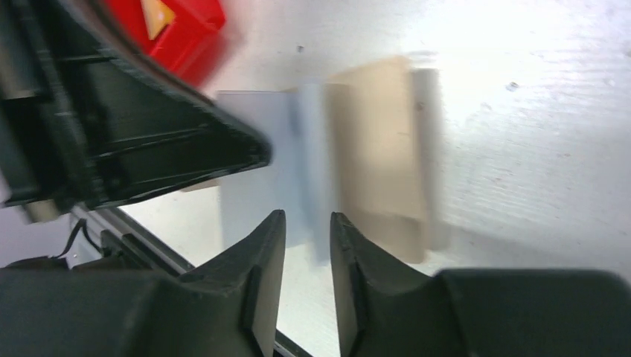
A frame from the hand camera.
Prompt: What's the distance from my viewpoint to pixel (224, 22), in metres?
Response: 0.266

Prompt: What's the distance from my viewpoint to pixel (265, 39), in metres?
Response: 0.240

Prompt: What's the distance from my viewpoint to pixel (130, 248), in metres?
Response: 0.450

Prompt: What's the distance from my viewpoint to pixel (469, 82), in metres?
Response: 0.154

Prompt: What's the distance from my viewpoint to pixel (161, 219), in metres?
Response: 0.390

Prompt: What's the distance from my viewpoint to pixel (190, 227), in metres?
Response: 0.348

